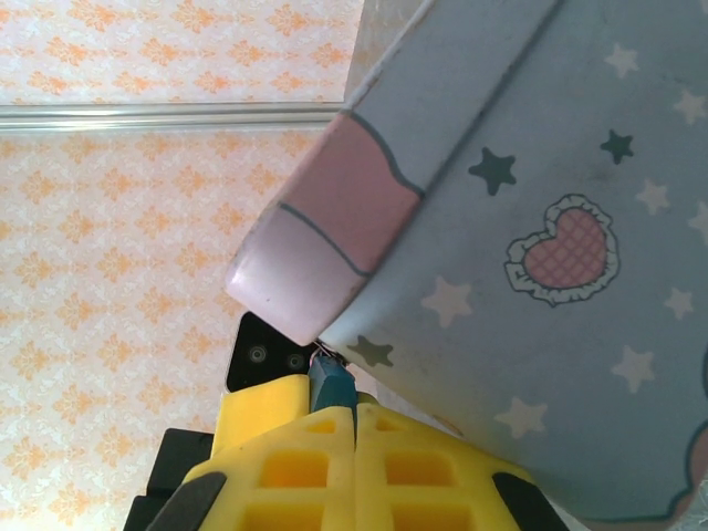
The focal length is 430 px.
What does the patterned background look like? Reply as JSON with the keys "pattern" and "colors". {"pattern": "floral", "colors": ["orange", "cream"]}
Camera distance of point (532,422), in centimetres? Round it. 7 cm
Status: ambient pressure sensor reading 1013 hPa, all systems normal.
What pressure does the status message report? 1013 hPa
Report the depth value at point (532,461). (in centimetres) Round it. 7 cm
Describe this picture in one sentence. A yellow gripper reaches toward a pale blue-grey object decorated with stars and a pink heart, against a background with an orange floral pattern.
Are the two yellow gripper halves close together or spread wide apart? Close together
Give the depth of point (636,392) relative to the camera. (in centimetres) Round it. 7 cm
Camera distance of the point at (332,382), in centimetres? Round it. 11 cm
